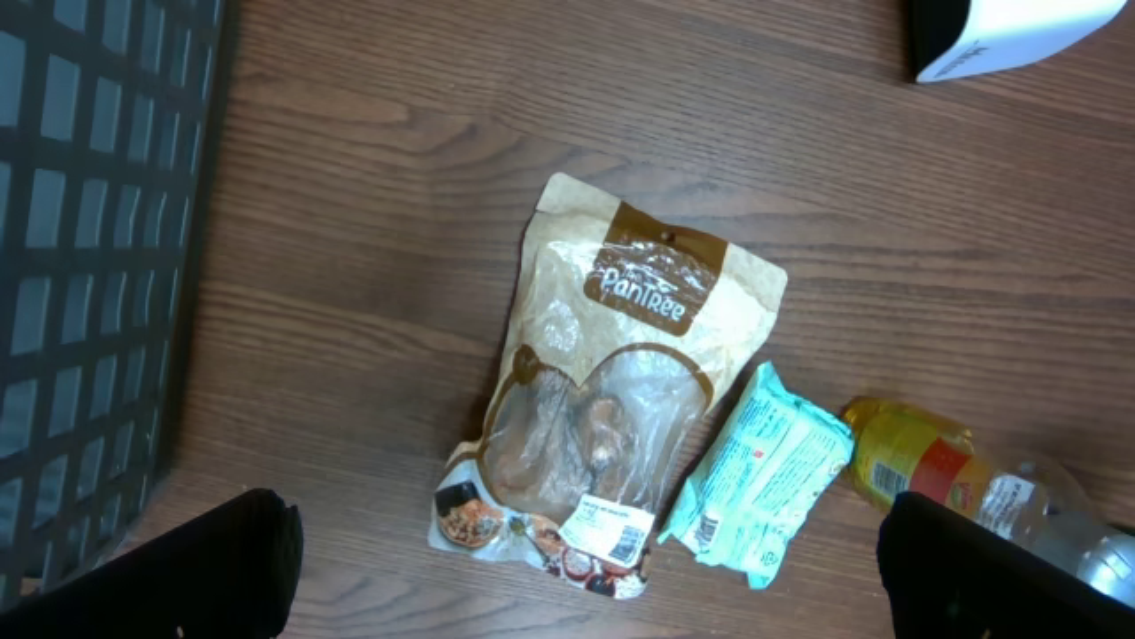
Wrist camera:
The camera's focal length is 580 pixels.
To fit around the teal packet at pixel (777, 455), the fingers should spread 7.1 cm.
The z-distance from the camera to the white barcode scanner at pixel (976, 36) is 29.3 cm.
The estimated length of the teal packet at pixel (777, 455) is 11.5 cm.
